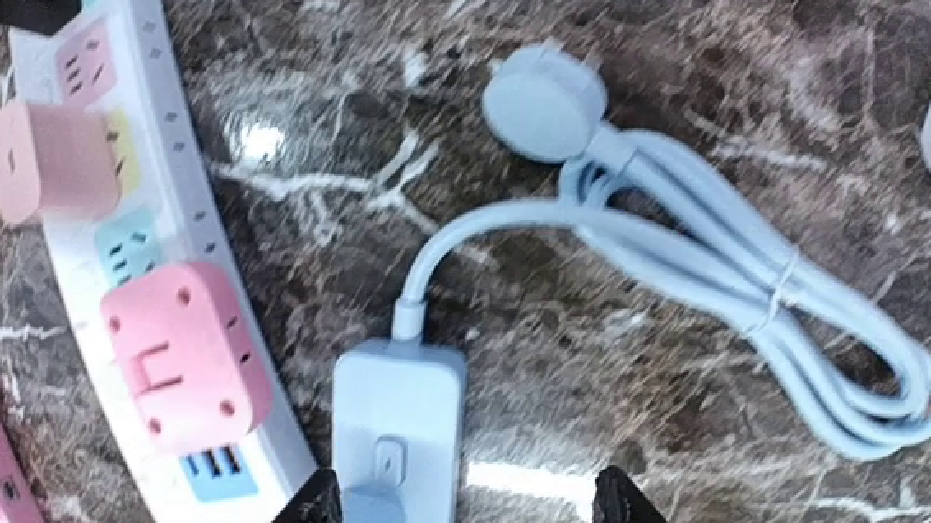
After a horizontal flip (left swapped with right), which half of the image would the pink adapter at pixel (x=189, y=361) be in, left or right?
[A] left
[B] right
B
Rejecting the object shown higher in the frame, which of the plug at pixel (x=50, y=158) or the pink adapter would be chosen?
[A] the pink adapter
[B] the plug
A
